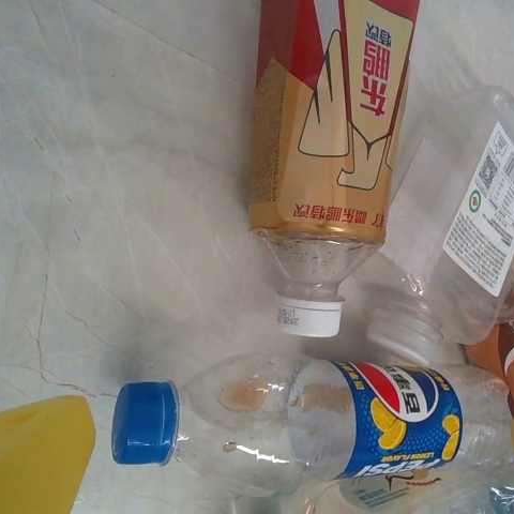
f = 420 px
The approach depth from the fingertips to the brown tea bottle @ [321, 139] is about 10.5 centimetres.
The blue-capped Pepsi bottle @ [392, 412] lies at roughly 20.1 centimetres from the camera.
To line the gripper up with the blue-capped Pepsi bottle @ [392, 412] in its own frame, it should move 4.4 centimetres to the right and 8.2 centimetres down.
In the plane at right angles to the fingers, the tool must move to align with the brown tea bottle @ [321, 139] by 0.9 centimetres to the right and 4.1 centimetres up.
